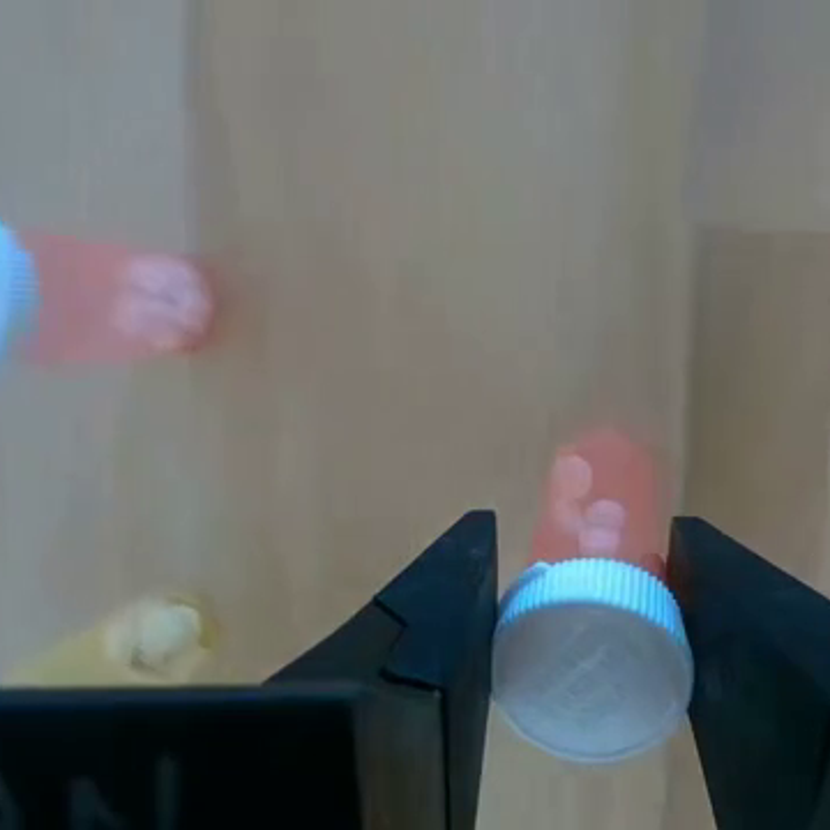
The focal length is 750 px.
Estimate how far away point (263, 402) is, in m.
0.201
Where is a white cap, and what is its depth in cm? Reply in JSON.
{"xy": [593, 655], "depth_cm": 8.7}
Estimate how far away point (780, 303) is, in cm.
20.0
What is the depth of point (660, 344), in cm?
19.2
